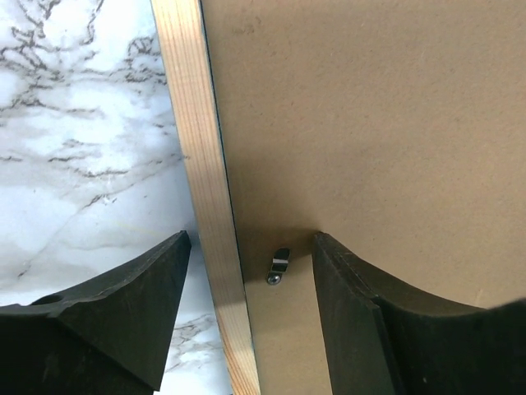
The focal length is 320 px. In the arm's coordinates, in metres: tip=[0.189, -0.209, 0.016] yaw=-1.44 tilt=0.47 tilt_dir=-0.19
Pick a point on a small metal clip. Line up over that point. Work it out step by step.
Small metal clip: at (280, 261)
Going straight down, the gripper lands at: (250, 236)
Offset right in the image ≈ 0.014 m
Offset up in the image ≈ -0.014 m
Image right, in the arm's axes = (cos(yaw), sin(yaw)) = (cos(-1.44), sin(-1.44)) = (0.130, -0.991)
Image up, in the arm's axes = (-sin(yaw), cos(yaw)) = (0.991, 0.130)
Move = offset right × image right + offset up × image up = 0.014 × (0.130, -0.991) + (-0.014) × (0.991, 0.130) = (-0.012, -0.016) m
Goal = tip + move = (0.189, -0.209) + (-0.012, -0.016) = (0.177, -0.225) m
Distance to move = √((-0.012)² + (-0.016)²) = 0.02000 m
Lined up to begin with (within 0.02 m)? 0.02000 ≥ 0.02, so no
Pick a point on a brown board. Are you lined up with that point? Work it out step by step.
Brown board: at (373, 114)
Going straight down, the gripper lands at: (250, 236)
Offset right in the image ≈ 0.055 m
Offset up in the image ≈ 0.055 m
Image right, in the arm's axes = (cos(yaw), sin(yaw)) = (cos(-1.44), sin(-1.44)) = (0.130, -0.991)
Image up, in the arm's axes = (-sin(yaw), cos(yaw)) = (0.991, 0.130)
Move = offset right × image right + offset up × image up = 0.055 × (0.130, -0.991) + 0.055 × (0.991, 0.130) = (0.062, -0.047) m
Goal = tip + move = (0.189, -0.209) + (0.062, -0.047) = (0.251, -0.256) m
Distance to move = √(0.062² + (-0.047)²) = 0.078 m
Lined up (within 0.02 m)? 0.078 ≥ 0.02, so no
